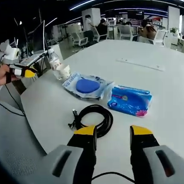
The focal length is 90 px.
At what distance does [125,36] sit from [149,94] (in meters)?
2.59

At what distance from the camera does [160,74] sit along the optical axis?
320mm

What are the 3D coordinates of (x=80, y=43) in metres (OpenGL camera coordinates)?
(-0.468, 1.697, -2.785)

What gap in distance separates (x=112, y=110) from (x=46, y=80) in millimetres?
463

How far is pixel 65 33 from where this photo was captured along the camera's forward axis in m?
4.41

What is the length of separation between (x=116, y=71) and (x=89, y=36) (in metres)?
3.21

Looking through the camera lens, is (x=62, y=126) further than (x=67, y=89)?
No

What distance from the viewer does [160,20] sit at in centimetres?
259.8

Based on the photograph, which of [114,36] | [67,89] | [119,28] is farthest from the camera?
[114,36]

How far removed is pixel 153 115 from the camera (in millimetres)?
204

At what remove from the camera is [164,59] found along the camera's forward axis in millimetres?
417

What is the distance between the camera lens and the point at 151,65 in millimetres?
388

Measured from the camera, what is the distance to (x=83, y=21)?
109.23 inches

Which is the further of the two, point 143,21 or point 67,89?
point 143,21

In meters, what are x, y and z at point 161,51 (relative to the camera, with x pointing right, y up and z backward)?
(0.585, 0.354, -0.515)

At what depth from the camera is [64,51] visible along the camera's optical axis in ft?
12.43

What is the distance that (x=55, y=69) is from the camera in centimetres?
41.3

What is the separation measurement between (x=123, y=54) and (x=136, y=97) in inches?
17.01

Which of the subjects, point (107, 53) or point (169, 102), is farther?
point (107, 53)

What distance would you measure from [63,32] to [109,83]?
5.76 meters

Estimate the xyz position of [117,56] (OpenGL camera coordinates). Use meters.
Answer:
(0.160, 0.235, -0.533)

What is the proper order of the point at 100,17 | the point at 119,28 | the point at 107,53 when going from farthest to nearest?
the point at 100,17
the point at 119,28
the point at 107,53

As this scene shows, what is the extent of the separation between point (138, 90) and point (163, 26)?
5.93 m
